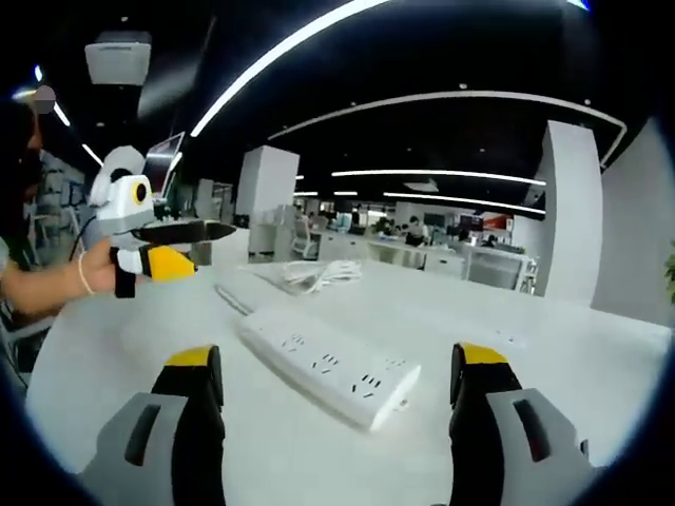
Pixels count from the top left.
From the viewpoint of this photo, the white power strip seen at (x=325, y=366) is 0.18 m away.
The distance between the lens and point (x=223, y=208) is 5.03 m.
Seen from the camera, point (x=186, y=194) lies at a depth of 4.51 m.
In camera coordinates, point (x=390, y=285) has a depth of 0.63 m.
